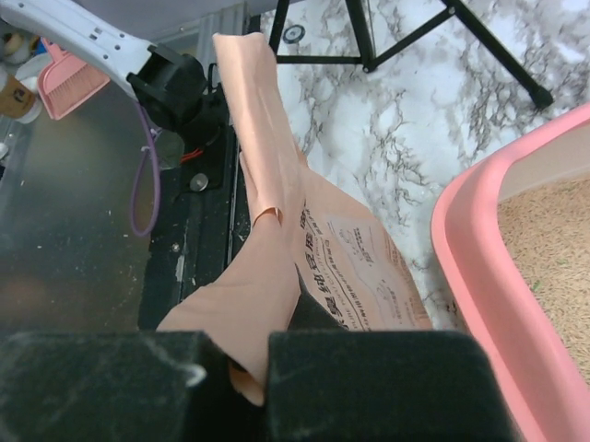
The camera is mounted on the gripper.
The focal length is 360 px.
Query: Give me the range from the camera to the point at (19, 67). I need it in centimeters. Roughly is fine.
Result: 81 cm or so.
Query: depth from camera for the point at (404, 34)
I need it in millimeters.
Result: It's about 529 mm away.
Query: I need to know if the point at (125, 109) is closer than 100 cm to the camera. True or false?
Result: true
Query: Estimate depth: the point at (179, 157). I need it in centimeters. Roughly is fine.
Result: Its depth is about 57 cm.
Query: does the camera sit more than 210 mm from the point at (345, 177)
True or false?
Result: true
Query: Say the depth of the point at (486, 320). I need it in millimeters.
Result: Estimated at 274 mm.
